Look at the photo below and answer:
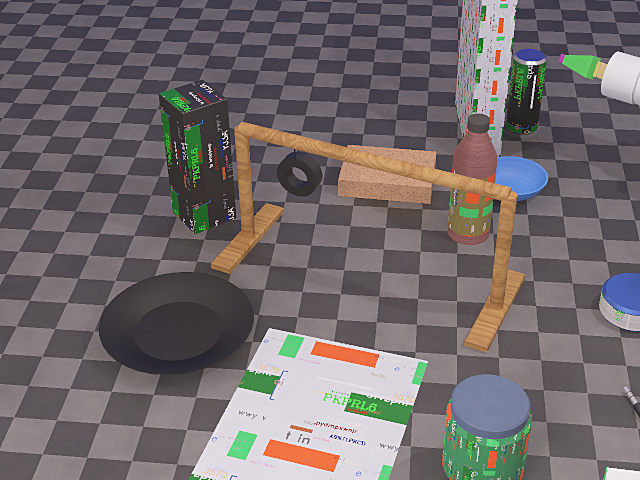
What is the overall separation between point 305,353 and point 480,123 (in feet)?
1.260

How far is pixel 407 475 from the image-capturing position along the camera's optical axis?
1133mm

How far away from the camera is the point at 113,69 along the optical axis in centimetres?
190.3

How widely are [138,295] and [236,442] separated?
0.935 feet

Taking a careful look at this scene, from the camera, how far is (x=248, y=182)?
1.410 metres

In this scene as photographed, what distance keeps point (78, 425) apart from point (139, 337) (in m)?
0.155

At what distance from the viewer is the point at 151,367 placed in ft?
4.107

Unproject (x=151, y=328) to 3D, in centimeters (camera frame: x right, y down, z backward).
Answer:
(-21.7, 11.4, -132.5)

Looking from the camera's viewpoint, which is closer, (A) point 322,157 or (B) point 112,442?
(B) point 112,442

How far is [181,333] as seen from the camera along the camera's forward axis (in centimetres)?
131.7

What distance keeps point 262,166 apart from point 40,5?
2.591 feet

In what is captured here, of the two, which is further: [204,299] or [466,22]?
[466,22]

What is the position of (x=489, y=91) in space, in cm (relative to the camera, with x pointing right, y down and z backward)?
(25.7, -22.5, -155.9)

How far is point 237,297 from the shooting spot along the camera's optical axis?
1351 millimetres

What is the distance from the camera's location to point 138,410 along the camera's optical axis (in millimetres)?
1216

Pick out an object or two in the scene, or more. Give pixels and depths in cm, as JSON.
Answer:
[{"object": "plate", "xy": [176, 323], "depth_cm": 133.2}, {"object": "can", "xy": [526, 91], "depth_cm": 164.8}]

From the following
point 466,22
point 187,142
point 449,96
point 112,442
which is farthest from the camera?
point 449,96

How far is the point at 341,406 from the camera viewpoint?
1.217 meters
